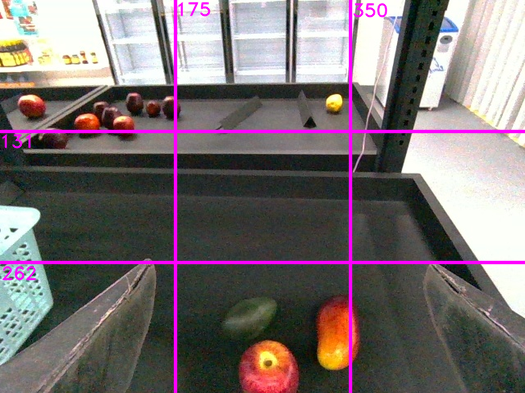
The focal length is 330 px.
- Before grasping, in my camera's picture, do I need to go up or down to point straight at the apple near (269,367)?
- down
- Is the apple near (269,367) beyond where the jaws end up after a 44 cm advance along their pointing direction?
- no
